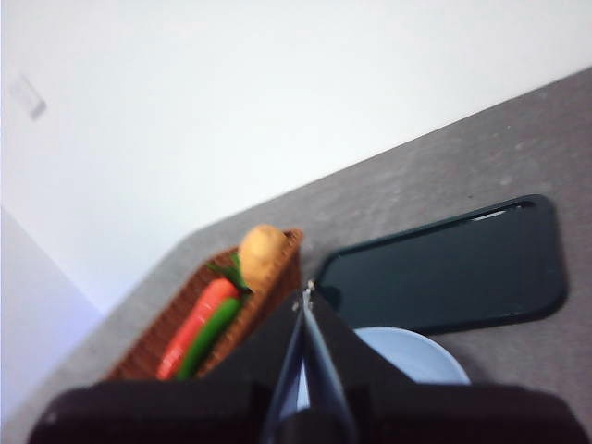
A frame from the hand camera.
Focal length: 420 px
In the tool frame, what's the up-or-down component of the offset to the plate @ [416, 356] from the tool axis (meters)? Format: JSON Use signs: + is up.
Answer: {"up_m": -0.136}
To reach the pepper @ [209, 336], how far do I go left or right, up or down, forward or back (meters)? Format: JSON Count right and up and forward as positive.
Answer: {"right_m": -0.107, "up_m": -0.222, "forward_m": 0.290}
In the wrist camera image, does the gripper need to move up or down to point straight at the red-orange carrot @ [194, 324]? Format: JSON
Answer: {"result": "down"}
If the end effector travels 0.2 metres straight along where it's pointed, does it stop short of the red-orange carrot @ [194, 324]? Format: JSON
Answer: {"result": true}
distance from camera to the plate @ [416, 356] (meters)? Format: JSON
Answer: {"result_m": 0.313}
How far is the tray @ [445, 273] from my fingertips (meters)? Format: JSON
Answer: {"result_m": 0.295}
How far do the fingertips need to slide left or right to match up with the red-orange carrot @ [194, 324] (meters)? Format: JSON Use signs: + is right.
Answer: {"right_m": -0.133}
